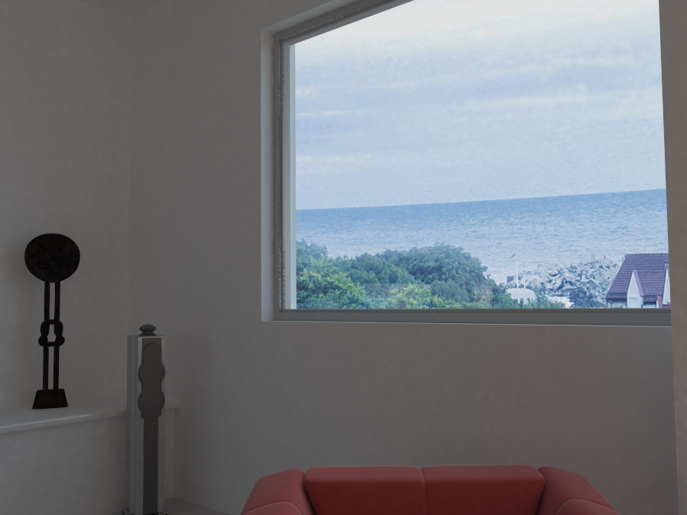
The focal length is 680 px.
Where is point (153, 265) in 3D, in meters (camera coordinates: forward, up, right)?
(4.90, -0.06, -1.36)

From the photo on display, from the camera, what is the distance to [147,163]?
5.02 m

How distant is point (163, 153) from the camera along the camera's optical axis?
488 cm

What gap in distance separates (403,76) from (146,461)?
8.92ft

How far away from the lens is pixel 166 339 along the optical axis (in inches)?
187

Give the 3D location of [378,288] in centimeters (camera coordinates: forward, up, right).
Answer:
(367, -17, 19)

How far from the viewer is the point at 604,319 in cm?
280

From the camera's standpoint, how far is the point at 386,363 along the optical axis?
3.45 metres

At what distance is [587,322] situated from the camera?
2.86 m

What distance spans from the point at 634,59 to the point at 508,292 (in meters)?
1.13

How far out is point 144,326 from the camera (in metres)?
4.22

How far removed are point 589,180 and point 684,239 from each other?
644 mm

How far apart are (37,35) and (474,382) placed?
3.78m

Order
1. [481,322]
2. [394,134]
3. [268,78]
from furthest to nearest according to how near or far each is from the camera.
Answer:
1. [268,78]
2. [394,134]
3. [481,322]

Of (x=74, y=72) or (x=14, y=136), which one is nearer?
(x=14, y=136)

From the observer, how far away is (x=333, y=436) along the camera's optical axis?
3.67 meters

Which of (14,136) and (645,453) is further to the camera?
(14,136)

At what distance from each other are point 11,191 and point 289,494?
337cm

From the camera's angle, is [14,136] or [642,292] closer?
[642,292]

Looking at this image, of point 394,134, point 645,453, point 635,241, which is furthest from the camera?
point 394,134

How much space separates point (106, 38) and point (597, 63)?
12.1ft

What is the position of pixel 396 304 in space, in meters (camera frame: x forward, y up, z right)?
(3.58, -0.25, 0.28)

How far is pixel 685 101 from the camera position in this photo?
2.35 metres
